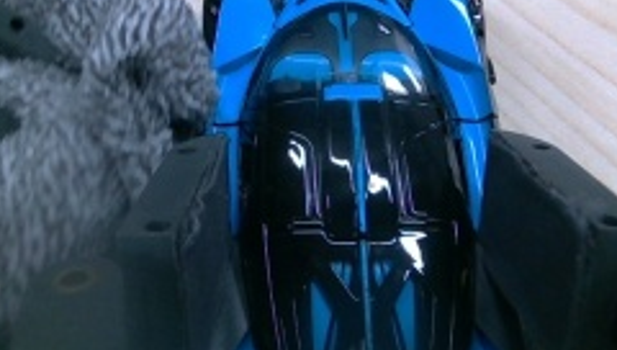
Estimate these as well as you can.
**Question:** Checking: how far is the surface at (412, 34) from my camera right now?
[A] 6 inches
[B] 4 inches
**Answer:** [B] 4 inches

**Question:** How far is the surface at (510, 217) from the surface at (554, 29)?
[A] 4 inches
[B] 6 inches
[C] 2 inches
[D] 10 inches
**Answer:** [A] 4 inches

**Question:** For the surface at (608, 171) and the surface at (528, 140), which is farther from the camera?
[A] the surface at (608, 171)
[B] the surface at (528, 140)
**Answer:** [A] the surface at (608, 171)

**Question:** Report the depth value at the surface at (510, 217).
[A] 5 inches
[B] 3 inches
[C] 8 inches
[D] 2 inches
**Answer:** [B] 3 inches

